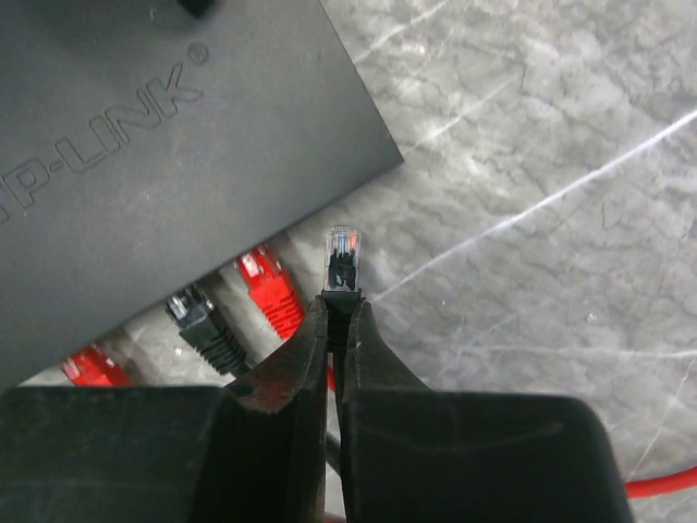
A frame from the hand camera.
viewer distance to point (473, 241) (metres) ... 0.153
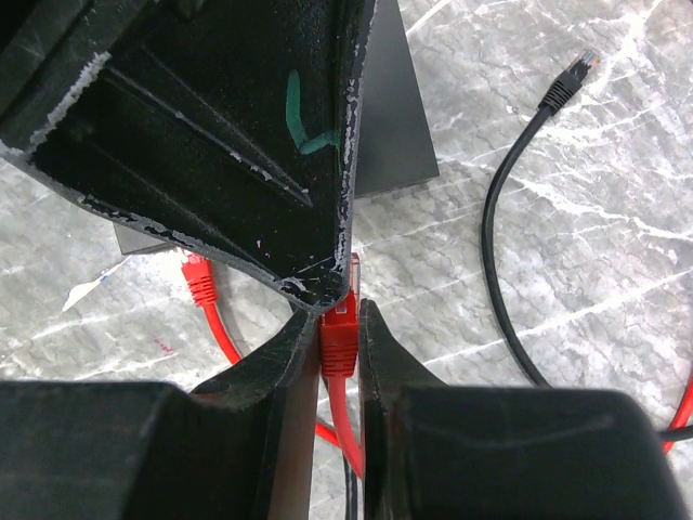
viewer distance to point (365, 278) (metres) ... 0.235
